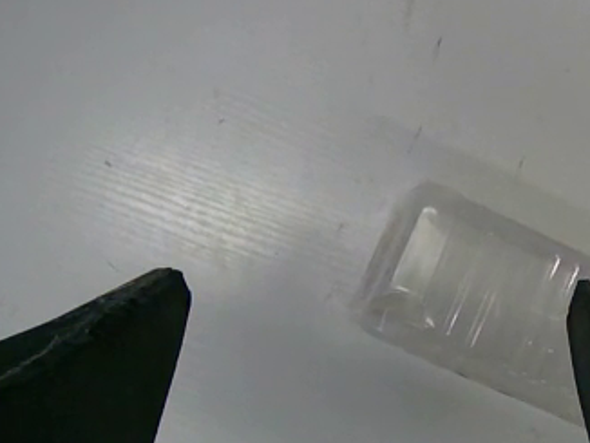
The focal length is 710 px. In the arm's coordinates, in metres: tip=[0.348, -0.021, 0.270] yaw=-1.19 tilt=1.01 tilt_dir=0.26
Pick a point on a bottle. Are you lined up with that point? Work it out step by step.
Bottle: at (522, 293)
Where the gripper would land if lowered straight down: (309, 289)
Gap right in the image ~ 0.122 m
Gap up in the image ~ -0.002 m
Image right, in the arm's axes = (cos(yaw), sin(yaw)) = (cos(-1.19), sin(-1.19)) = (0.372, -0.928)
Image up, in the arm's axes = (-sin(yaw), cos(yaw)) = (0.928, 0.372)
Move = gap right * image right + gap up * image up = 0.122 * (0.372, -0.928) + (-0.002) * (0.928, 0.372) = (0.044, -0.114) m
Target = tip + move = (0.348, -0.021) + (0.044, -0.114) = (0.392, -0.135) m
Length of the move = sqrt(0.044**2 + (-0.114)**2) = 0.122 m
Lined up (within 0.02 m)? 0.122 >= 0.02, so no
